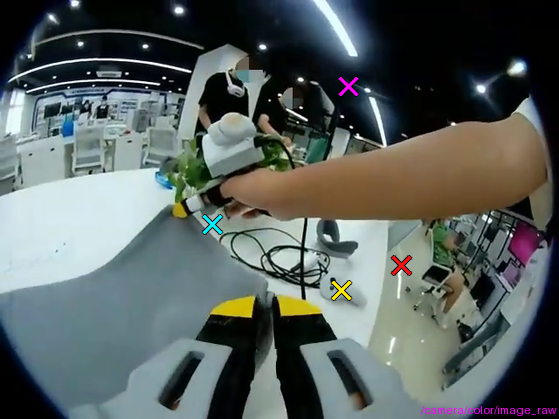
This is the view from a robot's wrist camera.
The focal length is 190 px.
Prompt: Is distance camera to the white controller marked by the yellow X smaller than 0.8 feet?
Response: no

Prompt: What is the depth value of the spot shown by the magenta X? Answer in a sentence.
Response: From the viewpoint of this photo, the spot shown by the magenta X is 10.4 feet away.

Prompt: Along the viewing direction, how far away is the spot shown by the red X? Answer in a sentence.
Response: The estimated depth of the spot shown by the red X from the camera is 7.8 feet.

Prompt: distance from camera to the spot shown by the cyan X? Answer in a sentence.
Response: As far as I can tell, the spot shown by the cyan X is 1.9 feet from the camera.

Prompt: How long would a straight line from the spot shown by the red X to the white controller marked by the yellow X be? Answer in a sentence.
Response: The straight-line distance between the spot shown by the red X and the white controller marked by the yellow X is 9.2 feet.

